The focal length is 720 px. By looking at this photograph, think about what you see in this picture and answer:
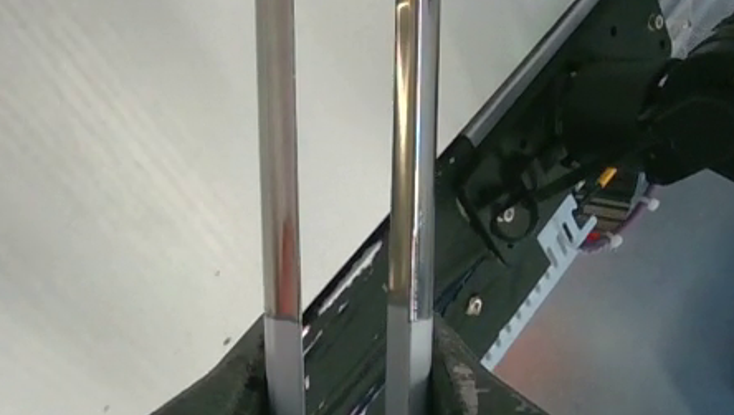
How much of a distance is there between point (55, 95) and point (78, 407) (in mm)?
121

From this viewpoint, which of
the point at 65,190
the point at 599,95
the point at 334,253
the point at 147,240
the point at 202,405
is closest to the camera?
the point at 202,405

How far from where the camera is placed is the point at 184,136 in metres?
0.29

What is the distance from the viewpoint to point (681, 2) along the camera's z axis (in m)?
0.49

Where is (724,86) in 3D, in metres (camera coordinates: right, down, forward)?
(0.160, -0.054, 0.321)

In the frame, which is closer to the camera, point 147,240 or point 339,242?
point 147,240

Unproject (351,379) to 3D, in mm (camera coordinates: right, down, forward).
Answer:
(-8, 88, 361)

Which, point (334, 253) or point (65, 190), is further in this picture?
point (334, 253)

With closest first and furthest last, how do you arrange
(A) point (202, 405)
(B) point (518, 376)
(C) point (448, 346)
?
(A) point (202, 405) → (C) point (448, 346) → (B) point (518, 376)

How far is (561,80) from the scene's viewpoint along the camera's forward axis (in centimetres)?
40.8

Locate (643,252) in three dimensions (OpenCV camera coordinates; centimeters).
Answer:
(19.9, 3.2, 51.4)

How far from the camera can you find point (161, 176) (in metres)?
0.28

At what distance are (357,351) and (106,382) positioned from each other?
0.418 feet

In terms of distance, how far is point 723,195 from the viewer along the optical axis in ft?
1.89

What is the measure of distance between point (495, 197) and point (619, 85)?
87mm

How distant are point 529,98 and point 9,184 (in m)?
0.27

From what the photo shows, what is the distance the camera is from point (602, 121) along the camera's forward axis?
384 mm

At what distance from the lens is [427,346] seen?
109 mm

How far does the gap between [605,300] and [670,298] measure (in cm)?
8.8

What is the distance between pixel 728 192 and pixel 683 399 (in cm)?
17.5

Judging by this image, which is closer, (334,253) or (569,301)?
(334,253)

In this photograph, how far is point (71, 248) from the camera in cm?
26.6

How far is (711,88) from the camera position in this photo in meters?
0.32
